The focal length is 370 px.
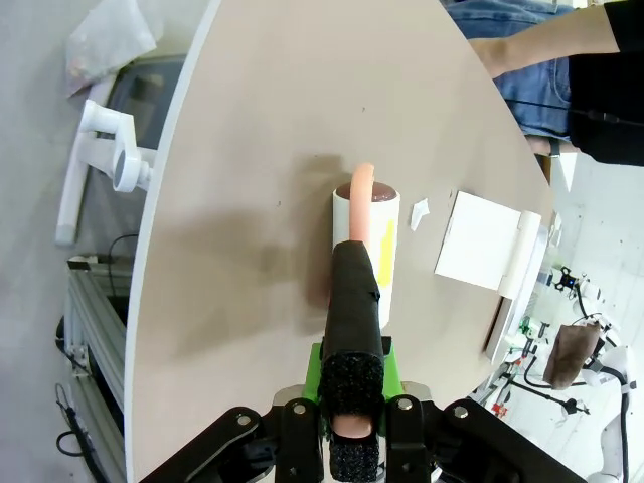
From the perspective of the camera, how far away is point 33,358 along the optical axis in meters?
0.747

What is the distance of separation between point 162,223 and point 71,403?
894 millimetres

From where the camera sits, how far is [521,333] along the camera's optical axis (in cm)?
217.2

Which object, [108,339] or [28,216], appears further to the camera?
[28,216]

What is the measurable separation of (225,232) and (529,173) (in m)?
0.701

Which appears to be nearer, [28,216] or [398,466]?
[398,466]

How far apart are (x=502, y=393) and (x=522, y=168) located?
2145 mm

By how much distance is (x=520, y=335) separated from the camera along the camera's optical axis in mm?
1997

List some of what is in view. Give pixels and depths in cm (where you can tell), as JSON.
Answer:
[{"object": "lint roller", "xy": [367, 235]}, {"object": "taupe table", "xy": [253, 131], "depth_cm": 19.3}]

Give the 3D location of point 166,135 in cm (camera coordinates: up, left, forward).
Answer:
(5.5, 7.7, 16.3)

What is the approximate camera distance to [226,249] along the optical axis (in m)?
0.204

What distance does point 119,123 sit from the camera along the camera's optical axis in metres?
0.303

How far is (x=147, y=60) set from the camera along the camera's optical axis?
774 mm

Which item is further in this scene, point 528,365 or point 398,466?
point 528,365

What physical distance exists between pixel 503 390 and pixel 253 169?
8.562ft

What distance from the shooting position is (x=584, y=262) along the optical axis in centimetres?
301.0

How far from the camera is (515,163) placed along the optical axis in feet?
1.892

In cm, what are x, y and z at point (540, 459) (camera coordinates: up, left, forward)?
(-5.6, -5.8, 7.2)
